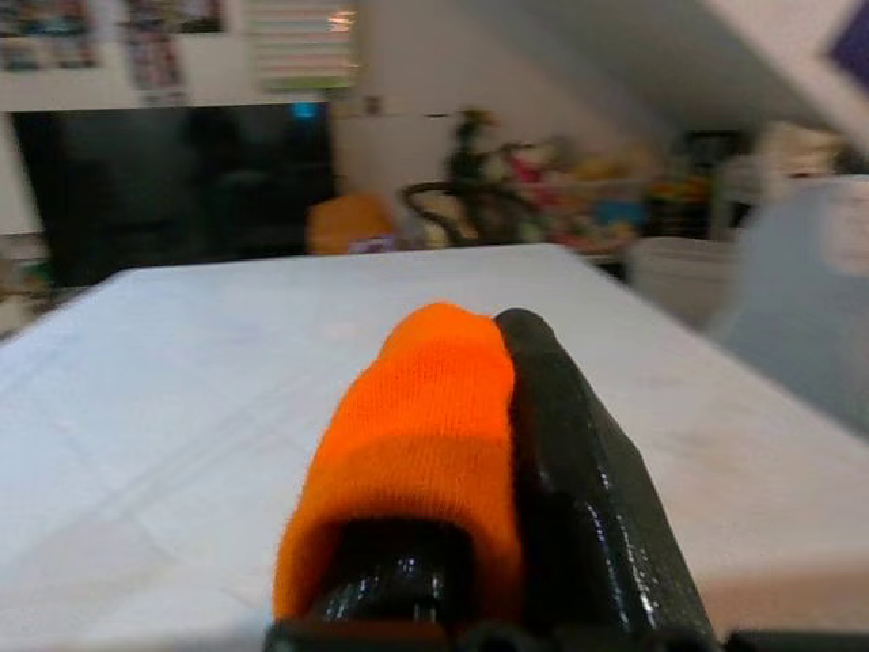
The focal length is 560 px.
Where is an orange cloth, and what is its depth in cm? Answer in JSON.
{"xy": [414, 447], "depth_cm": 5.9}
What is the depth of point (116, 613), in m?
0.25
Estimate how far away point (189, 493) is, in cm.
33.2
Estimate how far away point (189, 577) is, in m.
0.27
